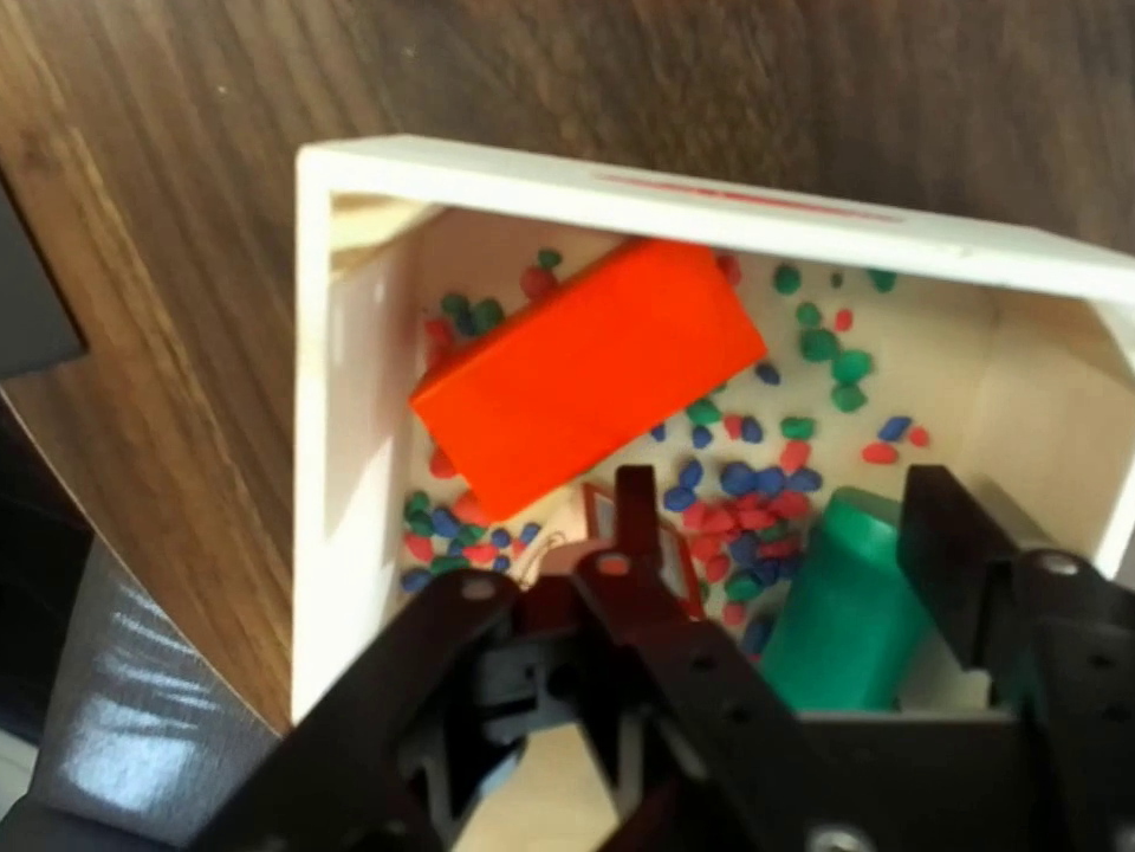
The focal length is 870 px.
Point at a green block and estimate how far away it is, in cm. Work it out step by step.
Pixel: (843, 602)
Edges: (790, 588), (921, 644)
Apparent size = sqrt((921 - 790)^2 + (644 - 588)^2) = 142 px
True size: about 2.9 cm
Depth = focal length * true size / apparent size = 870 * 2.9 / 142 = 17.8 cm
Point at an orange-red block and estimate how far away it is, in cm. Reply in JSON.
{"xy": [589, 373], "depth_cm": 15.4}
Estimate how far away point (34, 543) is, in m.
1.389
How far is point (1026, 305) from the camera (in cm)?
17.5
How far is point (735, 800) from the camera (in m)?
0.073
